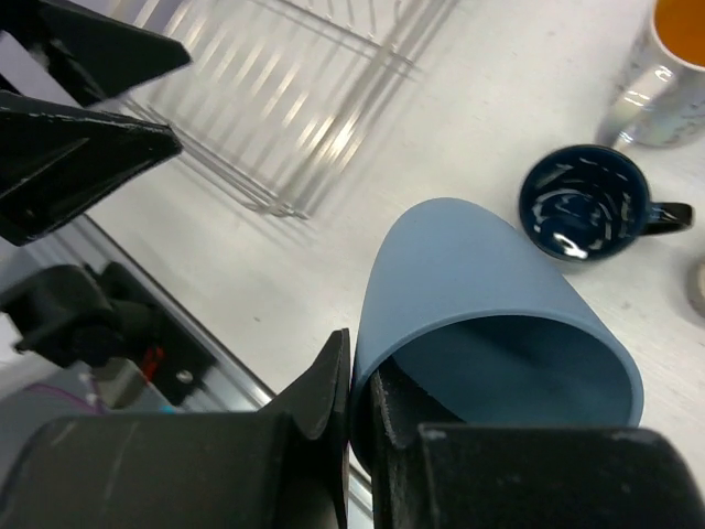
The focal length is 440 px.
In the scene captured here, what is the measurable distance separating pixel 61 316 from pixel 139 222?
0.20 metres

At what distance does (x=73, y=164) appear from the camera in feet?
0.61

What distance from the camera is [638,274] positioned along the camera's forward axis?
369 mm

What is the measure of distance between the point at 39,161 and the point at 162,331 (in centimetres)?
34.7

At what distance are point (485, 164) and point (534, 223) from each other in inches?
2.99

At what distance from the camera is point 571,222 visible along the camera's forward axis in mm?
387

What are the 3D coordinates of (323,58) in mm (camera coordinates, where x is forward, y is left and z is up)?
(495, 44, 244)

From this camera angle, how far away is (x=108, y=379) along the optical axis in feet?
1.65

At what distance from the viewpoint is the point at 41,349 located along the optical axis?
36.7cm

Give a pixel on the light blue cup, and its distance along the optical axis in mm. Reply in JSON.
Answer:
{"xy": [485, 298], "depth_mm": 105}

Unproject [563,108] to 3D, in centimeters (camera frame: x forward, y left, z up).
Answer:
(40.7, -19.2, 15.4)

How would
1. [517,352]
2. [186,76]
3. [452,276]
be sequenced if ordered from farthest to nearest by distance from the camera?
1. [186,76]
2. [517,352]
3. [452,276]

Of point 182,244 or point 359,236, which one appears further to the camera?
point 182,244

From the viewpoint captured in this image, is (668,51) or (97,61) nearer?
(97,61)

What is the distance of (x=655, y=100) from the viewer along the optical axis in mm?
295

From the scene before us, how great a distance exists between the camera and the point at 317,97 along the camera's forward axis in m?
0.49

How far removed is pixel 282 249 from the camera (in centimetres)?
47.7
